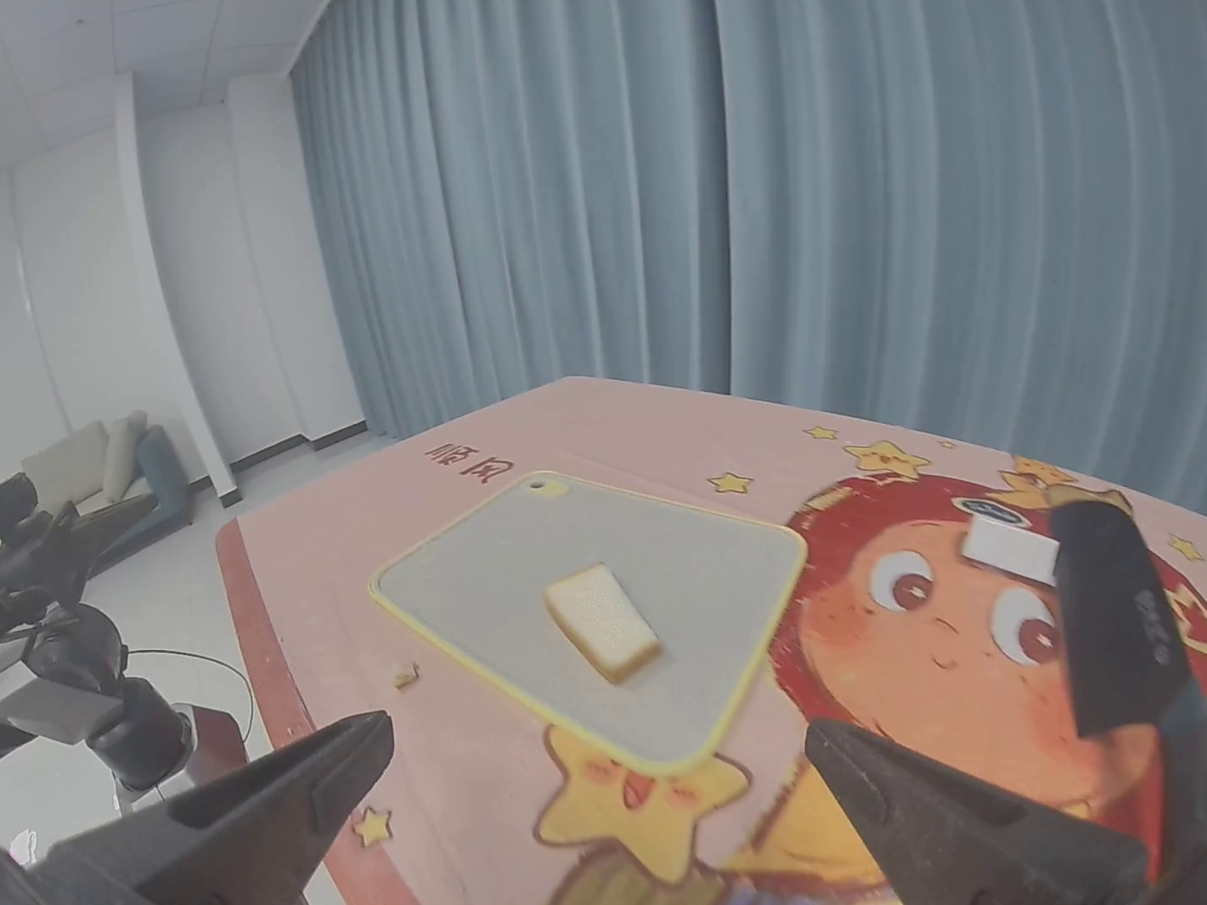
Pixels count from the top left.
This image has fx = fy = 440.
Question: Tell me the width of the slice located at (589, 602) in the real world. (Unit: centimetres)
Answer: 3.8 centimeters

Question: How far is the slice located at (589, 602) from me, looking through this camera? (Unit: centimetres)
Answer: 24.1 centimeters

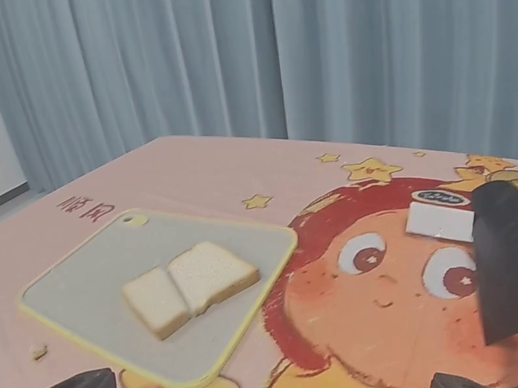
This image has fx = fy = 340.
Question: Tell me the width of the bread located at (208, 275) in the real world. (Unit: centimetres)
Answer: 5.9 centimeters

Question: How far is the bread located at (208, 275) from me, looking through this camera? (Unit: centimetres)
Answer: 28.4 centimeters

